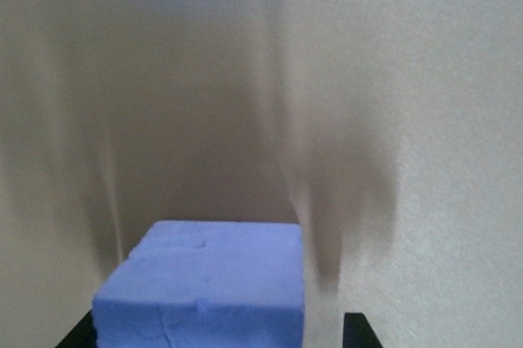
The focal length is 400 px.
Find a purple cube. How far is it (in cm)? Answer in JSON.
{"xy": [201, 326], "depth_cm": 10.8}
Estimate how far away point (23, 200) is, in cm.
17.1
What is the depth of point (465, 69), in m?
0.132
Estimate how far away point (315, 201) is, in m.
0.153
